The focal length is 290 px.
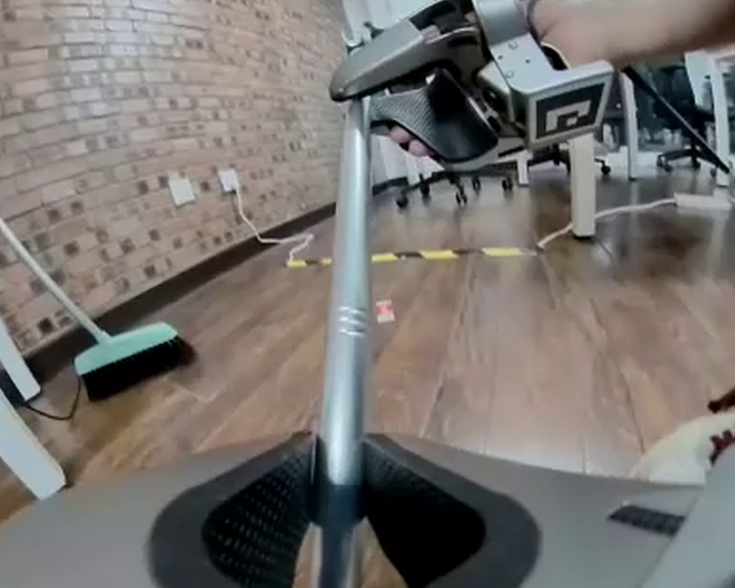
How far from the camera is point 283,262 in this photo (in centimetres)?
106.2

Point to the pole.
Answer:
[346, 331]

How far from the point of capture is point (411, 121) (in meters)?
0.182

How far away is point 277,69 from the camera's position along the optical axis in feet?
4.415

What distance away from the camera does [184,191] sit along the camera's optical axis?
3.040 feet

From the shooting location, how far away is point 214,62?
977 millimetres

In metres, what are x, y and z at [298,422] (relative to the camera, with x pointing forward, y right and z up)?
(0.340, -0.084, -0.165)

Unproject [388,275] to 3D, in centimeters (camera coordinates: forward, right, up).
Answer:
(72.6, 5.3, 4.6)

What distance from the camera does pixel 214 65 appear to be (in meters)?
0.979

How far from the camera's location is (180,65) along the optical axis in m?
0.833

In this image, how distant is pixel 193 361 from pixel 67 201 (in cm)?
67.4

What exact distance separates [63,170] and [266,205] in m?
0.888

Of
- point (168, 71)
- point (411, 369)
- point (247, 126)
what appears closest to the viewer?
point (411, 369)

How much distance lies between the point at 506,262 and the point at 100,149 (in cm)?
122.9

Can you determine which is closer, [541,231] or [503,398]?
[503,398]

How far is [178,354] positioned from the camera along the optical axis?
1.795 ft

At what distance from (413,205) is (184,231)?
3.817 feet

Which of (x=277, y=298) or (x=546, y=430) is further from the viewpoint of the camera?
(x=277, y=298)
